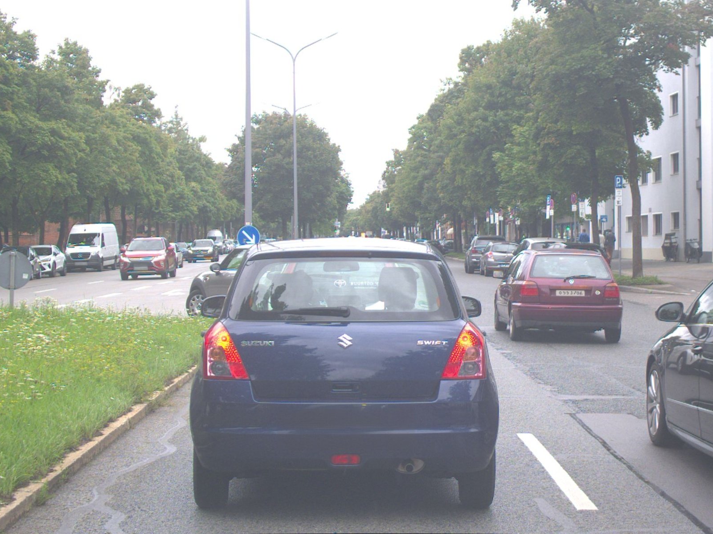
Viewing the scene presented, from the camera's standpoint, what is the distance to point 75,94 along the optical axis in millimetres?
71140

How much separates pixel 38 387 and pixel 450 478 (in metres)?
5.50

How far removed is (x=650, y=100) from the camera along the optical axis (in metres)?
45.0

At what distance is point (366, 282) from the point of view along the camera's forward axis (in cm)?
792

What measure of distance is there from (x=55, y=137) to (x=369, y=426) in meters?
62.1

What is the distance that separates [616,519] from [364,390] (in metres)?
1.57

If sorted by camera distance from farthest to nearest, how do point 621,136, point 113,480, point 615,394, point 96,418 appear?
point 621,136, point 615,394, point 96,418, point 113,480

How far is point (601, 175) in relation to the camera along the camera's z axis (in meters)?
52.9

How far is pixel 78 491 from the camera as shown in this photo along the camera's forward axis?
898 cm

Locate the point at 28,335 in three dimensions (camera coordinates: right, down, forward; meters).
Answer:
(-4.12, 0.85, 19.20)

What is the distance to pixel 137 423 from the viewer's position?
1181cm

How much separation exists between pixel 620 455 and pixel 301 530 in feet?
11.3

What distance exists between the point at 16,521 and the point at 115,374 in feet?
17.0

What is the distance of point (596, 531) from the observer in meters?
7.85

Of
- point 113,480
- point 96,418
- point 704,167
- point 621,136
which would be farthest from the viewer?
point 704,167

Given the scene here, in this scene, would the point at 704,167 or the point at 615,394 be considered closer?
the point at 615,394

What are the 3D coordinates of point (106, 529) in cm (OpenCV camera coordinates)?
(-130, 136, 794)

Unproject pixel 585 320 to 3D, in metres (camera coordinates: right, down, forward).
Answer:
(3.25, 0.76, 21.70)

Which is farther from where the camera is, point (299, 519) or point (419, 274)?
point (419, 274)

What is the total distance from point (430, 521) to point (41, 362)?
25.3ft

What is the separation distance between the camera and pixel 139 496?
885 centimetres

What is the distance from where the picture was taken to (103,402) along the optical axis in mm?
11380

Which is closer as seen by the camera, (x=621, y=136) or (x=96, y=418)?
(x=96, y=418)
